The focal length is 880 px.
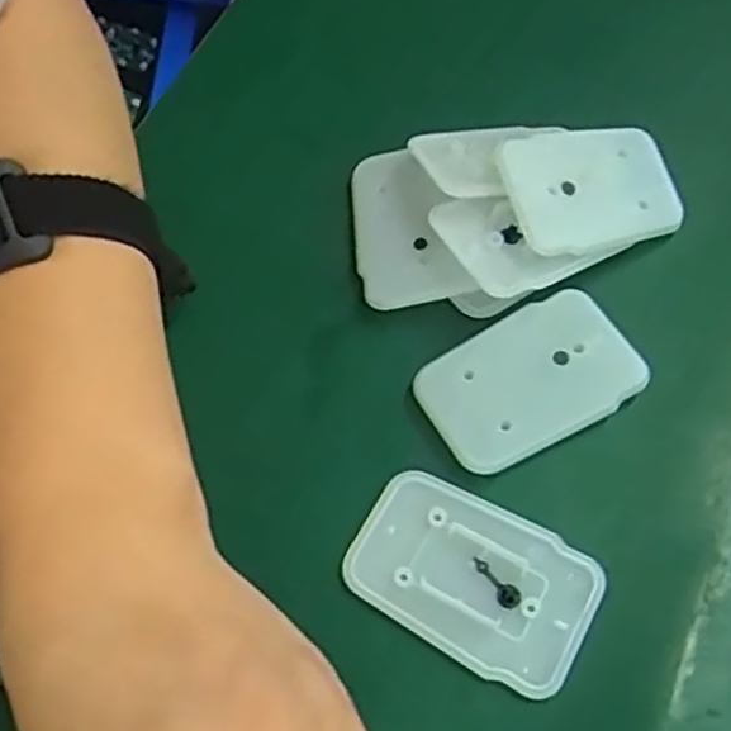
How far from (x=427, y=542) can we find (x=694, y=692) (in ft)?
0.270

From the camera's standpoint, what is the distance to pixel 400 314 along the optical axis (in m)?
0.298

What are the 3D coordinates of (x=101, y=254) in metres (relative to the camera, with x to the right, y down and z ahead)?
(-0.075, -0.032, 0.250)

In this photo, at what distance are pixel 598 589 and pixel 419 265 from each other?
11.9 cm

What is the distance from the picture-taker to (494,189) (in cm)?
29.3

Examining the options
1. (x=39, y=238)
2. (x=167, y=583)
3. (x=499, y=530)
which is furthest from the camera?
(x=499, y=530)

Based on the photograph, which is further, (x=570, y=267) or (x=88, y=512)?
(x=570, y=267)

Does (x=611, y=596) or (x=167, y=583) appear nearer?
(x=167, y=583)

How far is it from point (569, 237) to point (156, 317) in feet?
0.440

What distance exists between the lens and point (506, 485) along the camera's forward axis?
10.51 inches

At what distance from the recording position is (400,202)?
308 millimetres

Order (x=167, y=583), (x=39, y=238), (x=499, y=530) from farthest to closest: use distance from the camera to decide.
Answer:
(x=499, y=530) > (x=39, y=238) > (x=167, y=583)

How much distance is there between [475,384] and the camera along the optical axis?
0.279 m

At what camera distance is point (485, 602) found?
25.3cm

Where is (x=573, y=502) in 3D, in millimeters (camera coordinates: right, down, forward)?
(63, 41, 266)

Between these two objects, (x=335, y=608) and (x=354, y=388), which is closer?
(x=335, y=608)

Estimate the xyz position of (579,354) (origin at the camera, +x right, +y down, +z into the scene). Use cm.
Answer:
(6.8, -0.4, 28.1)

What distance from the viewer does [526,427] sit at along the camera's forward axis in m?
0.272

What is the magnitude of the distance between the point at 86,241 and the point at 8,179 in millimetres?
27

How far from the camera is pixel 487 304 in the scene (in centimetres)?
29.0

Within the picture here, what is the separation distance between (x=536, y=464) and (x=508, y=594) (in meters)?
0.040

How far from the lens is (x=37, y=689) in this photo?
200 mm

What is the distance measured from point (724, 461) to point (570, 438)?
0.151 ft
